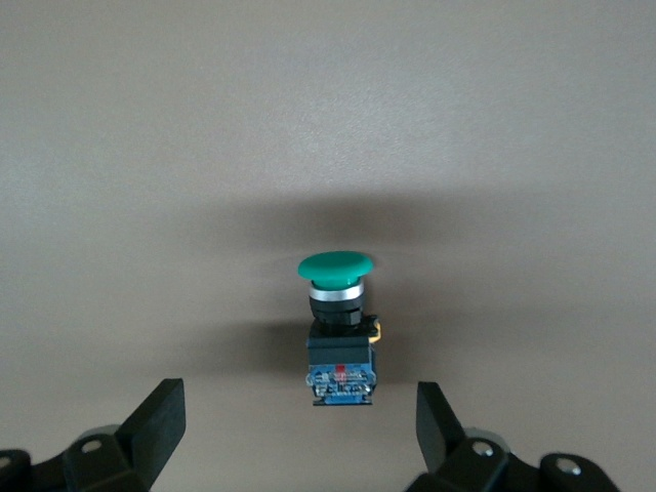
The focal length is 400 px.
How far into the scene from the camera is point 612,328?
218 mm

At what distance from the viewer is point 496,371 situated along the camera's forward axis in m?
0.229

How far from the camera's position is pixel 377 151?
0.700 feet

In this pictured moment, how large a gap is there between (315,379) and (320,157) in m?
0.119

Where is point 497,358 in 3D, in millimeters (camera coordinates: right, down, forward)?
(96, 64, 227)

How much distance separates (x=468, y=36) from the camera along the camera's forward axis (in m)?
0.199

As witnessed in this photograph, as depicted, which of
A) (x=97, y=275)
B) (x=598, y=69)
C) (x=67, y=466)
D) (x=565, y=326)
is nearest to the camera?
(x=67, y=466)

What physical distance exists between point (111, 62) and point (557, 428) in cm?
33.0

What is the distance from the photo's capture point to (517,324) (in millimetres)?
223

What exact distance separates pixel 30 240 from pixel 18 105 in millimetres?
79

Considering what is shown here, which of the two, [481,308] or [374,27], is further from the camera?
[481,308]

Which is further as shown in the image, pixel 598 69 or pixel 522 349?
pixel 522 349

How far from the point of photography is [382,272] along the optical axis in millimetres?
225

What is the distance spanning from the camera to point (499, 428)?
0.769ft

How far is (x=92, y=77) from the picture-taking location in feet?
0.722

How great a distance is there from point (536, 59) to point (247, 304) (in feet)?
0.668

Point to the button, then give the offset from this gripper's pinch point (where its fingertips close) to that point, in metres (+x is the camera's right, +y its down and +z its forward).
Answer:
[338,328], offset (0.015, -0.018, 0.041)

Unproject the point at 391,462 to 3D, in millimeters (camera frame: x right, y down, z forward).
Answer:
(38, 134, 245)
